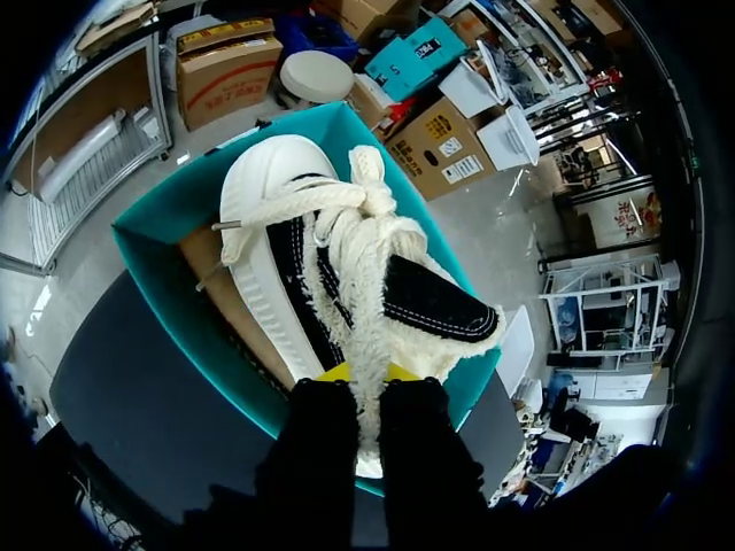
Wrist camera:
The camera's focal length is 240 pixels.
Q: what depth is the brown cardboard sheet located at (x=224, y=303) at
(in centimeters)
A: It's about 24.1 cm away.
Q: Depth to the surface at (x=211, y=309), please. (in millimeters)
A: 233 mm from the camera.
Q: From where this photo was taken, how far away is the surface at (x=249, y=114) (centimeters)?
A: About 99.0 cm from the camera.
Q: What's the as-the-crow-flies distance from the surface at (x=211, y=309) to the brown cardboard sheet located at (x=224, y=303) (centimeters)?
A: The distance is about 1.7 cm.
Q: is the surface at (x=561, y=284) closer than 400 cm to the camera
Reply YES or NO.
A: YES
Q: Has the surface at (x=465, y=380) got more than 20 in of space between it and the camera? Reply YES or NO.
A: NO
